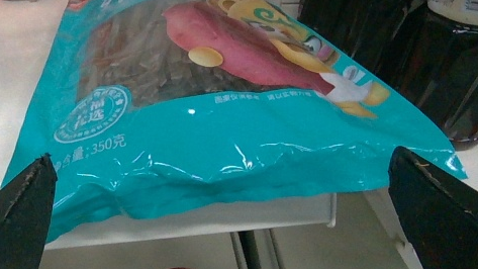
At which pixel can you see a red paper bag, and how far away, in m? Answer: red paper bag not found
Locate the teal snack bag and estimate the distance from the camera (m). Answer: column 224, row 93, 0.205 m
